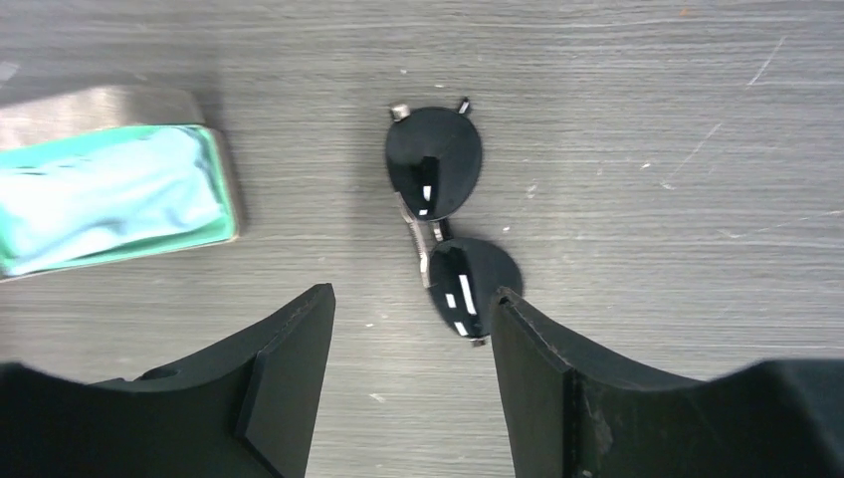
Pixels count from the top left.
[request] What about the light blue cloth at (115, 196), within 0.09 m of the jaw tips?
[A] No
[B] Yes
[reply] [A] No
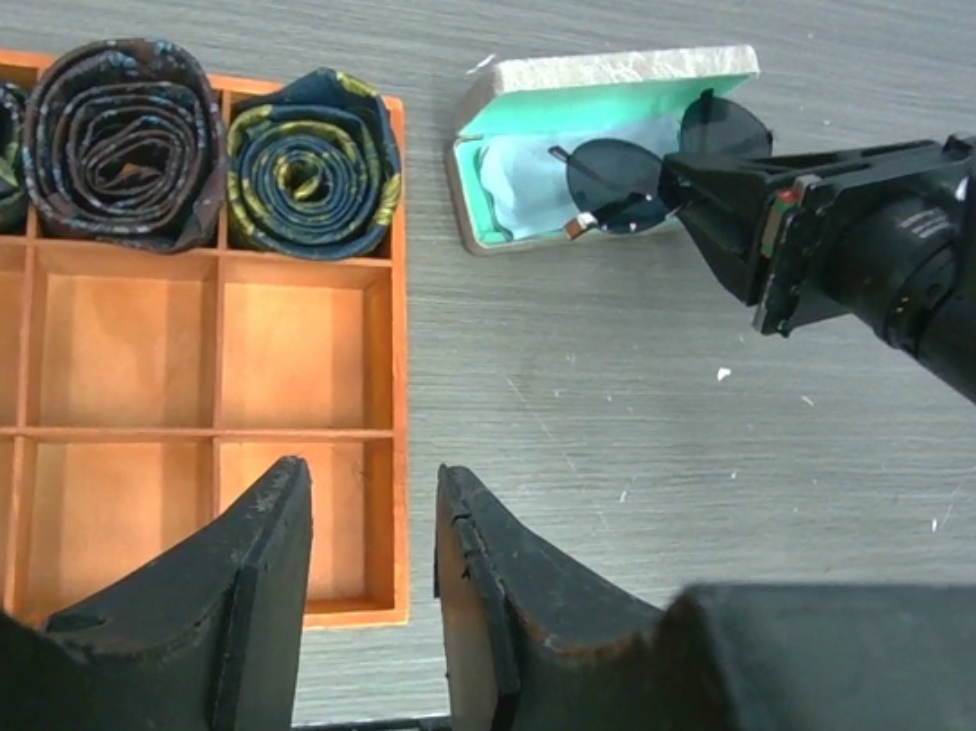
[request] What about the case at (539, 94), within 0.2 m of the jaw tips?
[A] No
[B] Yes
[reply] [A] No
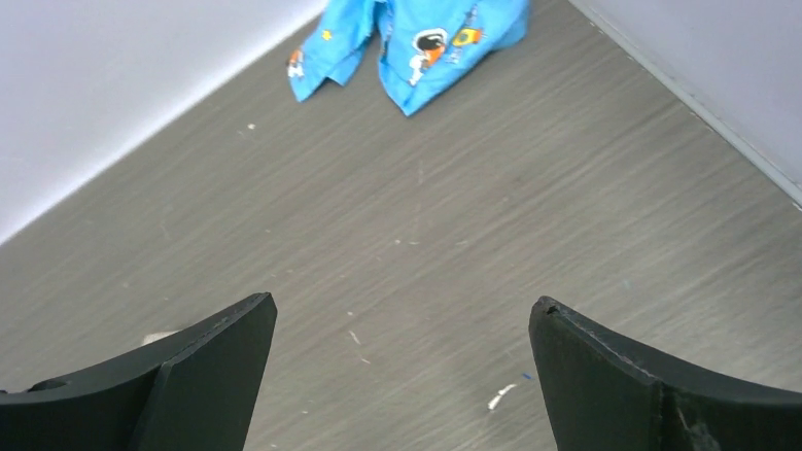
[request] What about the blue cloth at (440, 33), within 0.7 m of the jaw tips?
[A] No
[B] Yes
[reply] [B] Yes
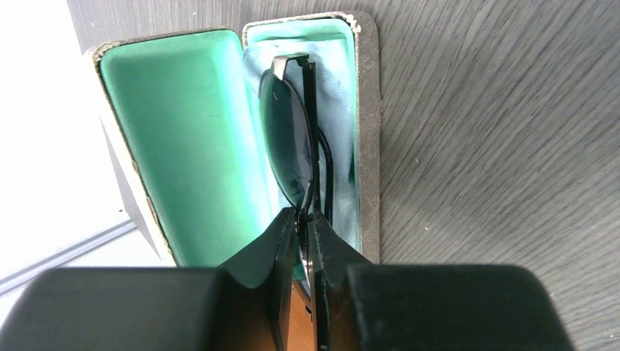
[request] What about the case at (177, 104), within 0.1 m of the jaw tips?
[A] Yes
[B] No
[reply] [A] Yes
